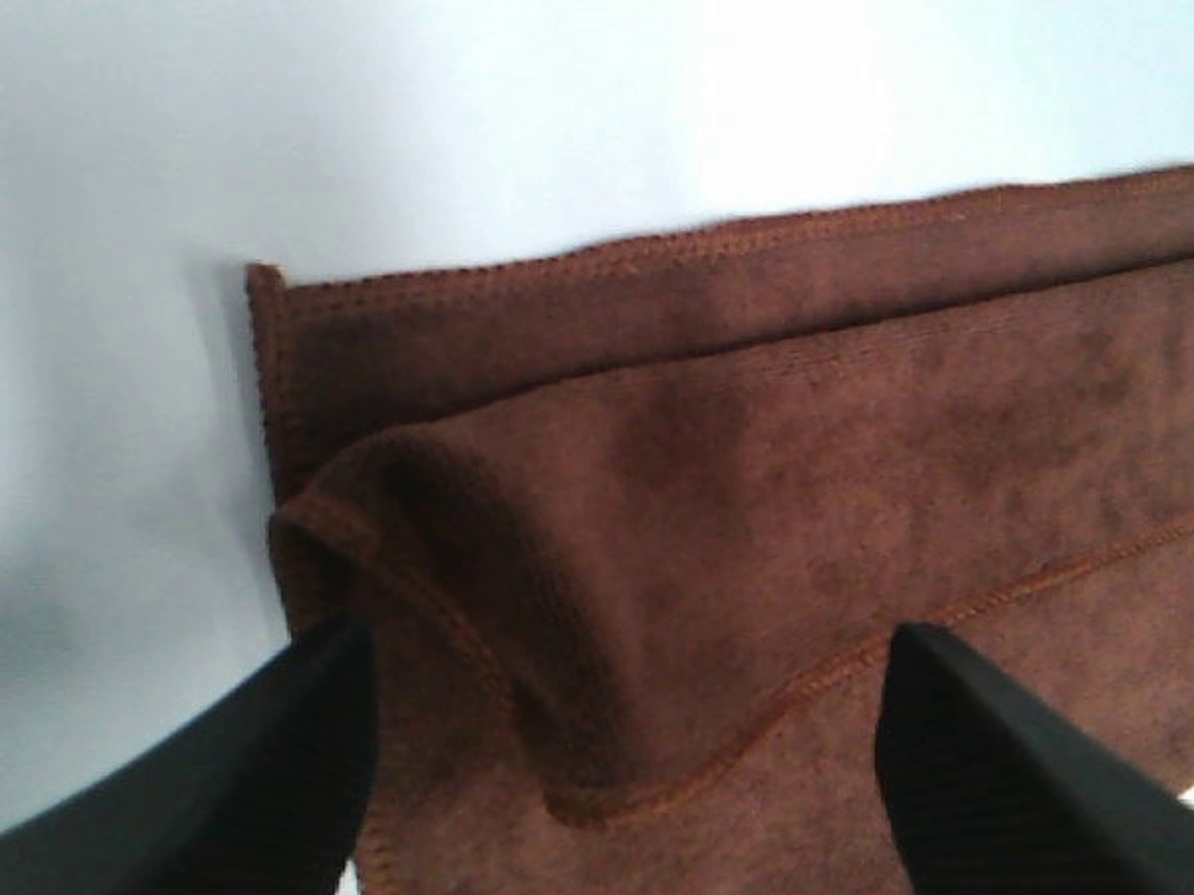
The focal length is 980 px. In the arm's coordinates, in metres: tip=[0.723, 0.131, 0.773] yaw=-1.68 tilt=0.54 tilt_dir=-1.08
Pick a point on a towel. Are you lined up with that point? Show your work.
Towel: at (798, 541)
Spot straight below the gripper: (501, 607)
Error right in the picture ≈ 0.060 m
Error up in the picture ≈ 0.008 m
Picture right, in the arm's axes = (cos(yaw), sin(yaw)) = (cos(-1.68), sin(-1.68)) = (-0.109, -0.994)
Picture up, in the arm's axes = (-sin(yaw), cos(yaw)) = (0.994, -0.109)
Move = error right × picture right + error up × picture up = 0.060 × (-0.109, -0.994) + 0.008 × (0.994, -0.109) = (0.001, -0.061) m
Target = tip + move = (0.723, 0.131) + (0.001, -0.061) = (0.724, 0.070) m
Distance to move = √(0.001² + (-0.061)²) = 0.061 m
Lined up (within 0.02 m)? 0.061 ≥ 0.02, so no
